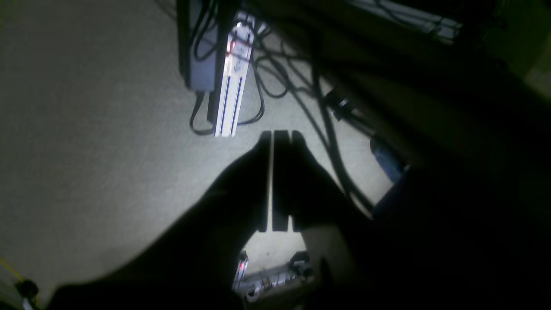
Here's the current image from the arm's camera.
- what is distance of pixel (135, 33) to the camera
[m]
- Approx. 0.509m.
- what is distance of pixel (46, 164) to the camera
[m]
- Approx. 0.608m.
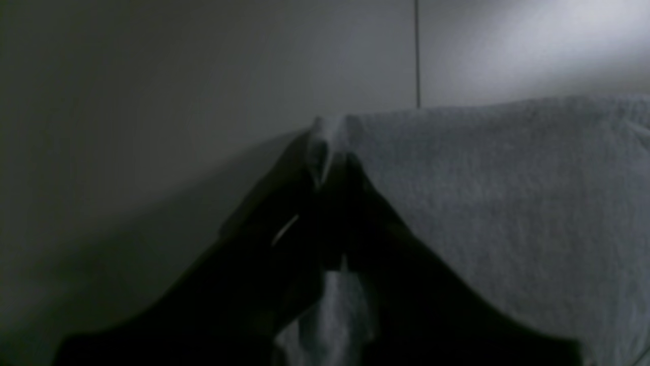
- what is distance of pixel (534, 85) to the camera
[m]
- Approx. 0.141m.
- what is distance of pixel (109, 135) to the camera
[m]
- Approx. 0.087m.
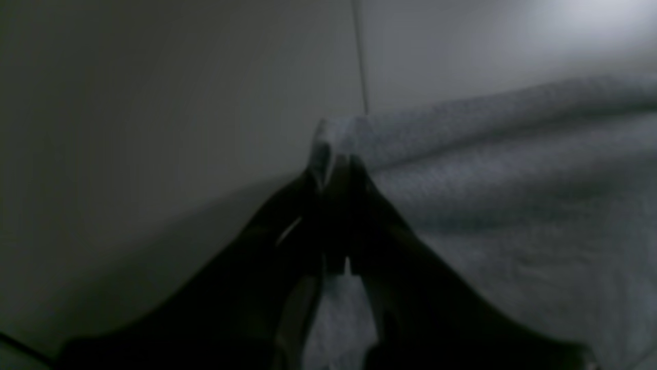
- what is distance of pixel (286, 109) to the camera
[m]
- Approx. 0.148m.
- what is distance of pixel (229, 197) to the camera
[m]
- Approx. 0.143m.
